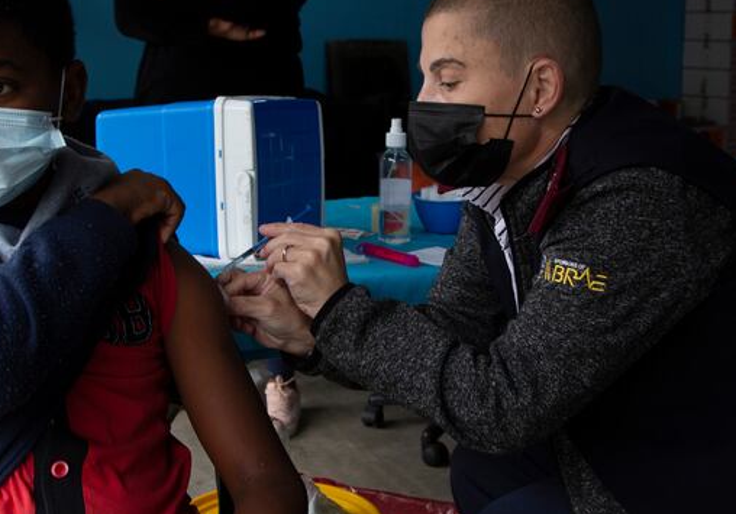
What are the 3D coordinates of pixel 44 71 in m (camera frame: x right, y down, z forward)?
(-0.39, -0.23, 1.10)

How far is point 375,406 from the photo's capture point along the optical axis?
131 inches

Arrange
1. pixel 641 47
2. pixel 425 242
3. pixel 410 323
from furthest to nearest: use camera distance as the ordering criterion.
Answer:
1. pixel 641 47
2. pixel 425 242
3. pixel 410 323

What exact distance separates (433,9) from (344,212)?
116 centimetres

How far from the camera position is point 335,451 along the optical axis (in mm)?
3106

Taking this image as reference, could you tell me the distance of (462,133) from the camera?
4.54 feet

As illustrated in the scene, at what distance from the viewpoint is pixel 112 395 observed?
1.09m

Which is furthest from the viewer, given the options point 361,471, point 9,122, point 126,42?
point 126,42

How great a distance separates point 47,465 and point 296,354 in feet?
1.69

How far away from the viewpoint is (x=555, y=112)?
4.51 feet

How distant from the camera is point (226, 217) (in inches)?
77.5

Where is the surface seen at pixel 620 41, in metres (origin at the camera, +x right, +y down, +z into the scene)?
(2.10, -1.80, 7.90)

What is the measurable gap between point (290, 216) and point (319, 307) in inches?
30.4

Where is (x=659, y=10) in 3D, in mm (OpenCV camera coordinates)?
(2462, -2088, 8039)

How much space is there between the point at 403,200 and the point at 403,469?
1124 mm

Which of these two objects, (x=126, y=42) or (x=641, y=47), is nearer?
(x=126, y=42)

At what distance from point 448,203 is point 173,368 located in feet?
4.12

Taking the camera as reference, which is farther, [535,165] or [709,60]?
[709,60]

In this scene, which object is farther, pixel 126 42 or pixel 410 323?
pixel 126 42

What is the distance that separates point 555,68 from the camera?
4.43 feet

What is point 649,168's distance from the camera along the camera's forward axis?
1.20m

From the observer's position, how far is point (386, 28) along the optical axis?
6574 mm

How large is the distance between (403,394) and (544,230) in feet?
1.00
